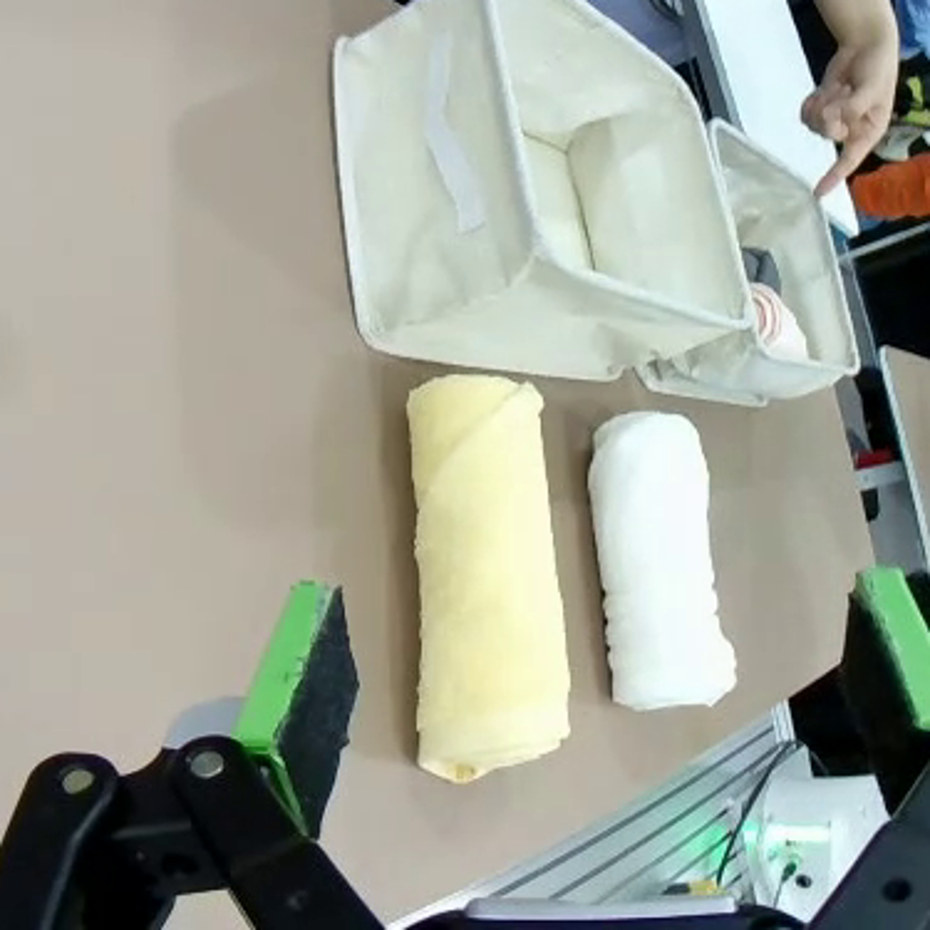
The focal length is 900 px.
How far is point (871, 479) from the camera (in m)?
2.035
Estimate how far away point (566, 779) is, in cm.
53.0
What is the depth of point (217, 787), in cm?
9.0
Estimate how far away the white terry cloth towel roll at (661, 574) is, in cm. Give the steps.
Physical size ≈ 20.3 cm
Opposite edges: (641, 412), (678, 705)
Size in pixels = sqrt((678 - 641)^2 + (705 - 412)^2) = 295 px
Distance = focal length * physical size / size in pixels = 900 * 20.3 / 295 = 61.9 cm
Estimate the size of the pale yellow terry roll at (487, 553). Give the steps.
Physical size ≈ 20.7 cm
Opposite edges: (482, 379), (494, 768)
Size in pixels = sqrt((494 - 482)^2 + (768 - 379)^2) = 389 px
